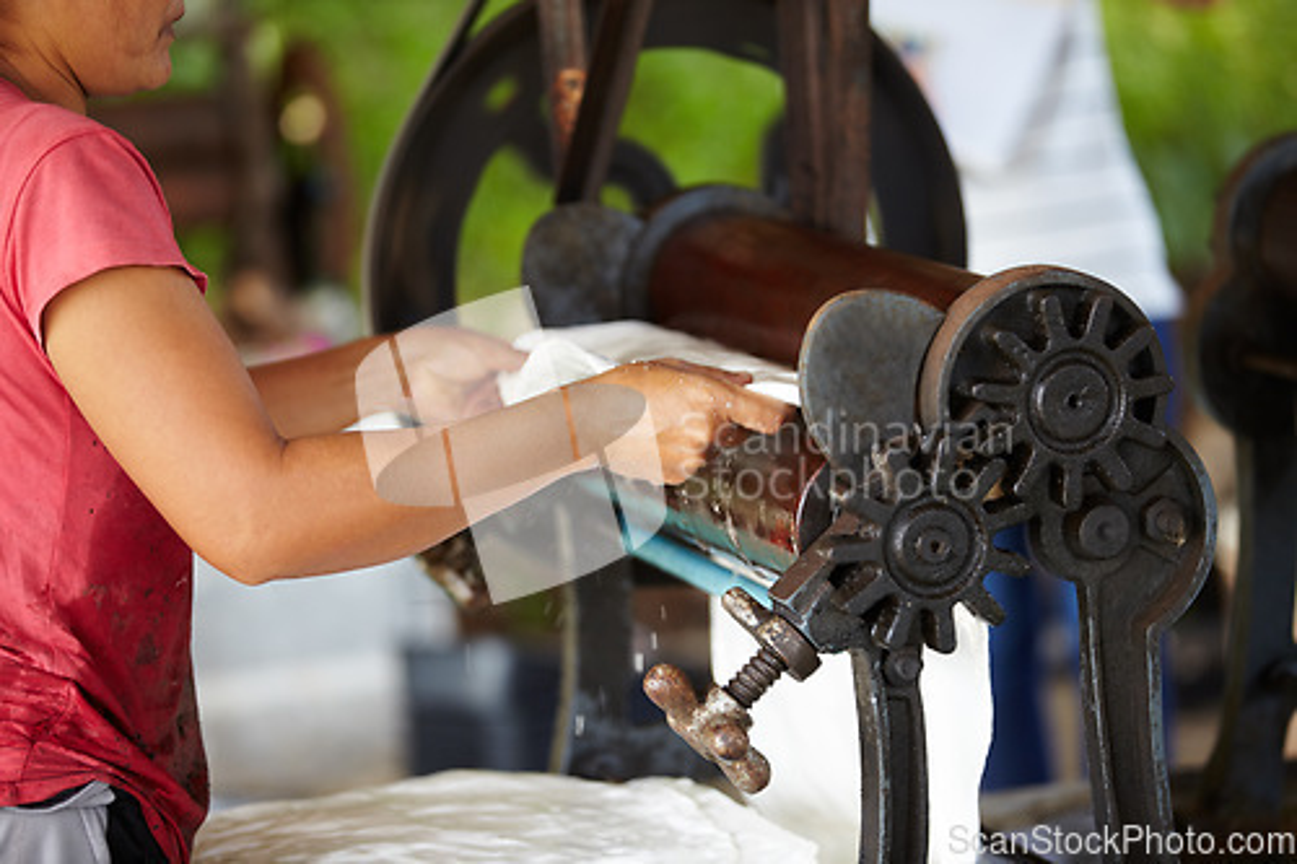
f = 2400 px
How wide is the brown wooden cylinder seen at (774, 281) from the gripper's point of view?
0.13 m, roughly.
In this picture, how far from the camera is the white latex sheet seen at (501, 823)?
1.98 m.
